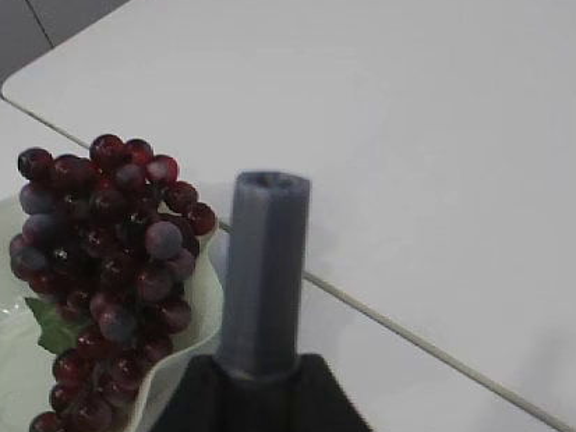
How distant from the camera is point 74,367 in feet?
1.10

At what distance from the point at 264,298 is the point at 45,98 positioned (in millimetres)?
629

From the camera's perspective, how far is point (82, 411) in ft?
1.08

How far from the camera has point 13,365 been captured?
40.3 centimetres

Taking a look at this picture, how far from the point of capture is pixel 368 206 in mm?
435

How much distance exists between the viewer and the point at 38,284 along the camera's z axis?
35.9 centimetres

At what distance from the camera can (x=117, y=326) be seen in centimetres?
31.9

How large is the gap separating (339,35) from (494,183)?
243 mm

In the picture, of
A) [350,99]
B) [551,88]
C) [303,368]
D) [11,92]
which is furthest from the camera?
[11,92]

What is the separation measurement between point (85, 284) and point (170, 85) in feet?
0.98

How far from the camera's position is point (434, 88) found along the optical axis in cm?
51.0

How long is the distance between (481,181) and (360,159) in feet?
0.28

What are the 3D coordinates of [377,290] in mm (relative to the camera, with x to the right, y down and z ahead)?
(50, 42, 382)

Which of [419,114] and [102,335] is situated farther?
[419,114]

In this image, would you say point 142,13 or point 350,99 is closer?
point 350,99

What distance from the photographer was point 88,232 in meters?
0.35

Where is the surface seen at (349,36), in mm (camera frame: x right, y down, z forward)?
(53, -155, 599)

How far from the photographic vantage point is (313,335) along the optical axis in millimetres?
369

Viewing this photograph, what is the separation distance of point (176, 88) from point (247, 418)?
53.9 cm

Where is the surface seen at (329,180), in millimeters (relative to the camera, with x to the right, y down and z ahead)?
(28, -24, 465)

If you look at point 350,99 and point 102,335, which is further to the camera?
point 350,99

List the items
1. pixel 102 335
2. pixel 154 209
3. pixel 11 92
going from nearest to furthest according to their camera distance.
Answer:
1. pixel 102 335
2. pixel 154 209
3. pixel 11 92

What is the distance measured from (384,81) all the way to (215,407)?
18.31 inches
